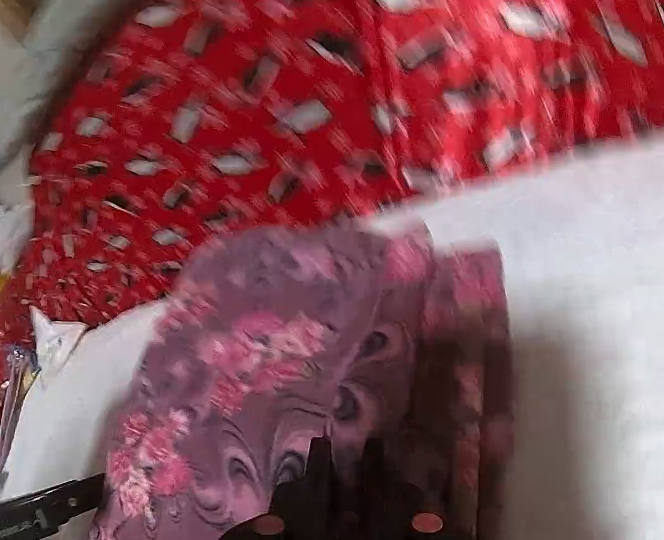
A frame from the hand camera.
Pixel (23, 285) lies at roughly 57 cm from the camera.
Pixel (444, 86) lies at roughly 27 cm from the camera.
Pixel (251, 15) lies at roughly 25 cm from the camera.
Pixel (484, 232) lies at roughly 21 cm from the camera.
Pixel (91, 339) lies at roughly 54 cm from the camera.
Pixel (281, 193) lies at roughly 36 cm from the camera.
